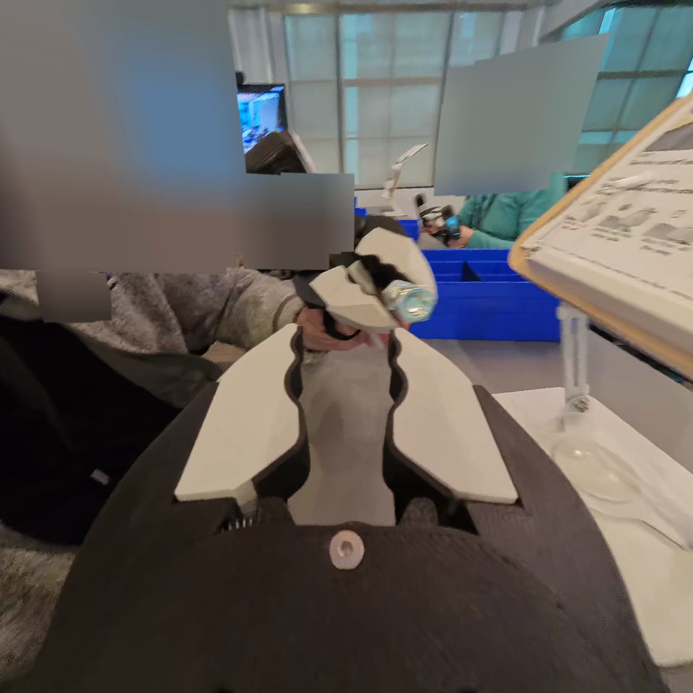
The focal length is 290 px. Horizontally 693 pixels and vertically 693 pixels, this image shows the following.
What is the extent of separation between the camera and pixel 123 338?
274mm

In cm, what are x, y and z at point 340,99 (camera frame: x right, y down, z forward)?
(-8.5, -353.2, 415.0)

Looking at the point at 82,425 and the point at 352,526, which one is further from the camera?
the point at 82,425

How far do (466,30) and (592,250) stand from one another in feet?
18.403

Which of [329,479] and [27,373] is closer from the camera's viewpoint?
[27,373]

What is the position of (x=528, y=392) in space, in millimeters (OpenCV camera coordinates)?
(224, 57, 358)

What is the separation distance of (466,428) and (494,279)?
615mm

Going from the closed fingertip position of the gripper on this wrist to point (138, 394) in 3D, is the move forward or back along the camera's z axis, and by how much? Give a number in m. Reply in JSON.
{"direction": "forward", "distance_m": 0.151}

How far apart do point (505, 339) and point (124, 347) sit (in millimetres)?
498

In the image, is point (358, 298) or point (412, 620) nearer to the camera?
point (412, 620)

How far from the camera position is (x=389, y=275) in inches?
7.53

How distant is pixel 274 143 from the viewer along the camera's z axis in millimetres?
204

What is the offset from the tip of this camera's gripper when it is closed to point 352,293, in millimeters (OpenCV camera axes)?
(3, -27, 45)

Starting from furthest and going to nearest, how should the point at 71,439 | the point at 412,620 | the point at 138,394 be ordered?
the point at 138,394 > the point at 71,439 > the point at 412,620

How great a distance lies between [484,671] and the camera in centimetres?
3.9

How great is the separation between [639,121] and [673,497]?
640.1cm

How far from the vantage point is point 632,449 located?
0.280 meters

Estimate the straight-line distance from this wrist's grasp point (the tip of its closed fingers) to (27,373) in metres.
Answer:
0.224

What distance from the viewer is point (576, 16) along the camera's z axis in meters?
3.179

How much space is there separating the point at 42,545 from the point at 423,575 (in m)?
0.251

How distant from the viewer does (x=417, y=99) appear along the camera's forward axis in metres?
4.184

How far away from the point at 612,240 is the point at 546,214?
0.325ft

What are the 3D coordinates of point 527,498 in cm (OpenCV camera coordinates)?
(3.9, 3.3, 6.2)

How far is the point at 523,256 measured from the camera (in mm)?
292

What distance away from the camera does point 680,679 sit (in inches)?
6.21

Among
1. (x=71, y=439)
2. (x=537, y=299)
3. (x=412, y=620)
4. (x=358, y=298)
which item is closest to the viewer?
(x=412, y=620)

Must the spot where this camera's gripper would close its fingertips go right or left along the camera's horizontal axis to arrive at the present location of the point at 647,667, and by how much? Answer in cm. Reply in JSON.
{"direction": "right", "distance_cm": 4.3}
